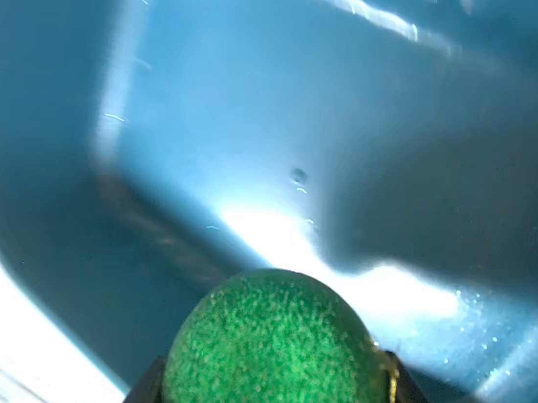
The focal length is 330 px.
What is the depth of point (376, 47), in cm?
12.4
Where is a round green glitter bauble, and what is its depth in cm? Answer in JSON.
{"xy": [276, 378], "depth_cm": 7.7}
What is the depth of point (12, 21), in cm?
12.5
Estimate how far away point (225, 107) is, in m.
0.152
